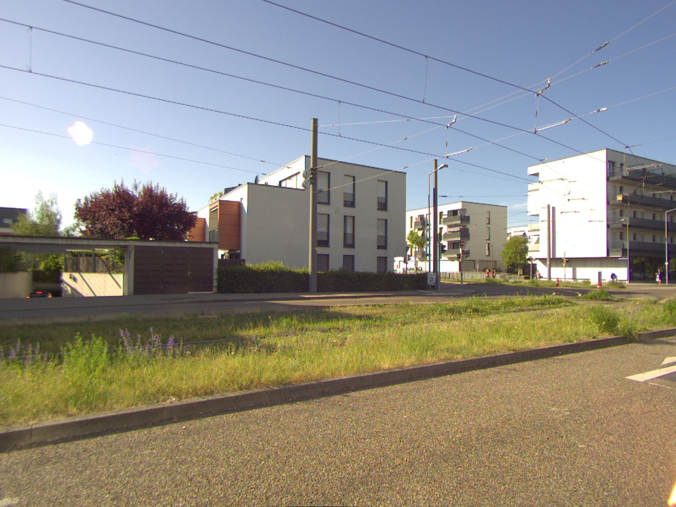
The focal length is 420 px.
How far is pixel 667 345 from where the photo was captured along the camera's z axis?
778 centimetres

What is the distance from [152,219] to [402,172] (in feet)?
64.1

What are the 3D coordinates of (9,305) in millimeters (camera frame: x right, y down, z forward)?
(-11513, 1738, 14096)

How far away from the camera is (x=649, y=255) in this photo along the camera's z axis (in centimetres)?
6656

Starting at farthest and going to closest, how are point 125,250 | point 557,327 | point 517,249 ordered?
point 517,249 > point 125,250 > point 557,327

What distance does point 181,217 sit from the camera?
2826cm

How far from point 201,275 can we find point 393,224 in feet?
56.6

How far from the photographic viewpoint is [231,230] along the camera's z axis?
27.3 metres

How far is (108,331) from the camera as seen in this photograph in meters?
8.56

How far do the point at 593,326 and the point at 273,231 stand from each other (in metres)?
21.5

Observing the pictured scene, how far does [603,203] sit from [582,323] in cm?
5447

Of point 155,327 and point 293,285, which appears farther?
point 293,285

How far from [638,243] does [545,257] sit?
40.2 ft

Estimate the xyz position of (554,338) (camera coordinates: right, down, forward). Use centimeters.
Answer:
(382, 145, 750)

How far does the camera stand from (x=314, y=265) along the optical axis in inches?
964

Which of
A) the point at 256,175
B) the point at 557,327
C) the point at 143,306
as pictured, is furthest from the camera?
the point at 256,175

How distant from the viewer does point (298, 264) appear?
1130 inches

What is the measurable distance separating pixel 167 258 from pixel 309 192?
875 centimetres

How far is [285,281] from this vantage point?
2393cm

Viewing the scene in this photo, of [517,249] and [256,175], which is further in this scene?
[517,249]

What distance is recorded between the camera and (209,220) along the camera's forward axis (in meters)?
29.3

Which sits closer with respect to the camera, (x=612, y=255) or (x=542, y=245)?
(x=612, y=255)

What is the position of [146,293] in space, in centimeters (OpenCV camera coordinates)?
(-876, 178, 1868)
